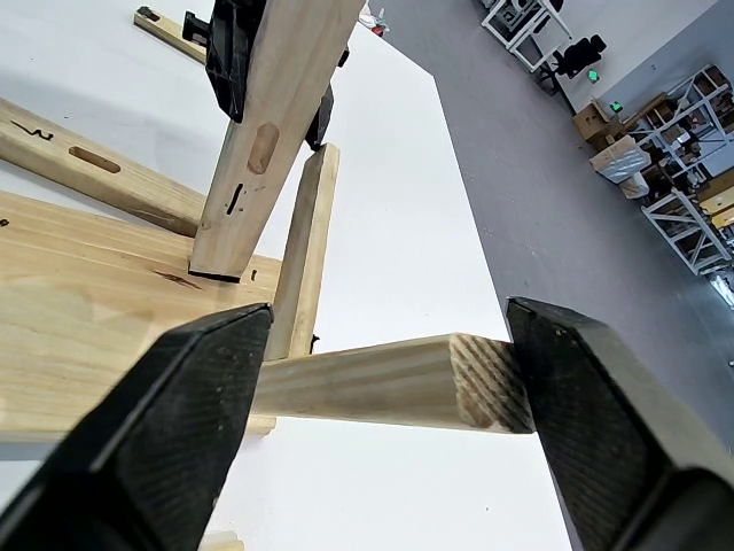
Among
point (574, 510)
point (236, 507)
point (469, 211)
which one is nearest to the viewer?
point (574, 510)

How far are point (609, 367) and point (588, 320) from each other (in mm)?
16

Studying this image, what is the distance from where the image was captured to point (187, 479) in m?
0.06

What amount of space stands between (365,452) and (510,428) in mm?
222

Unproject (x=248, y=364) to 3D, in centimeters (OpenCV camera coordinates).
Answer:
(-3.4, 1.8, 8.8)

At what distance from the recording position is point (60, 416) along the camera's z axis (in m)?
0.17

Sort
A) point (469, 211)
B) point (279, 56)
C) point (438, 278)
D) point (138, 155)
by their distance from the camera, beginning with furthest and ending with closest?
point (469, 211) → point (438, 278) → point (138, 155) → point (279, 56)

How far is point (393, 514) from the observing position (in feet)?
0.88

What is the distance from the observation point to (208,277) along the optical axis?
0.25 m

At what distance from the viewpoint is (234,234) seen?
0.23m

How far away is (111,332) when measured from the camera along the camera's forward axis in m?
0.20

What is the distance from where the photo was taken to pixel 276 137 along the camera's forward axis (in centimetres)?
18.8

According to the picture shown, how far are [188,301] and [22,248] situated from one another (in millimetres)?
90

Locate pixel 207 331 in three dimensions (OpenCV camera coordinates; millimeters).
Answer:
(-36, 8, 71)

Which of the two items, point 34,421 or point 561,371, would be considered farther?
point 34,421

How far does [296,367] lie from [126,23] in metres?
0.43

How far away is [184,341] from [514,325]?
7.8 cm

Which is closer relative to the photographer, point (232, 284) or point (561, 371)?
point (561, 371)

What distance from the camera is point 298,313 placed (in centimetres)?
15.6

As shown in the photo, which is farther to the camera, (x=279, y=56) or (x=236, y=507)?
(x=236, y=507)

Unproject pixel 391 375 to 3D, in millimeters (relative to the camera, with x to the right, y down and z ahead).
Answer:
(3, 22, 92)

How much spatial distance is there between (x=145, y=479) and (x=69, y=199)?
264 mm

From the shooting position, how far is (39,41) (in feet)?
0.93
